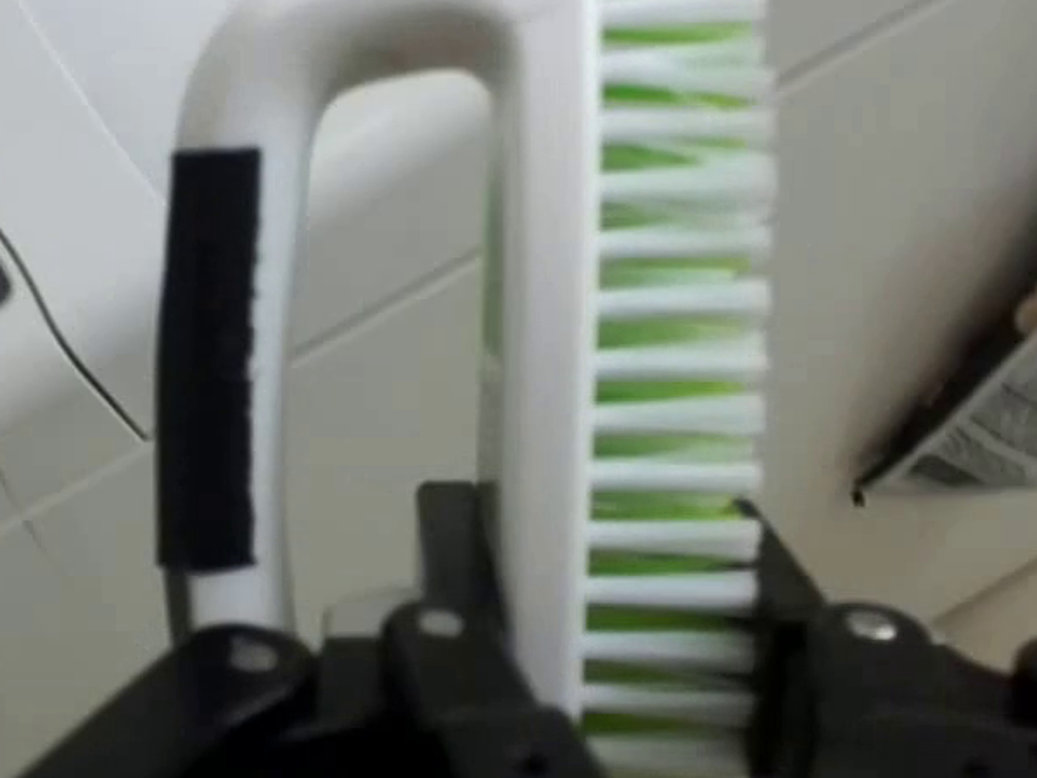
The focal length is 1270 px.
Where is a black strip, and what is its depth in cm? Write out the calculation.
Position in the image: (203, 417)
Edges: (203, 570), (210, 151)
Span in the image = sqrt((210 - 203)^2 + (570 - 151)^2) = 419 px
True span ≈ 4.6 cm
Depth = focal length * true span / span in the image = 1270 * 4.6 / 419 = 13.9 cm
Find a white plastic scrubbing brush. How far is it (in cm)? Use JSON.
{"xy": [602, 37], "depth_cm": 13.8}
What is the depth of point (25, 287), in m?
0.25
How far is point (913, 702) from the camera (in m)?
0.11
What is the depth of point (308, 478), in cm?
30.0
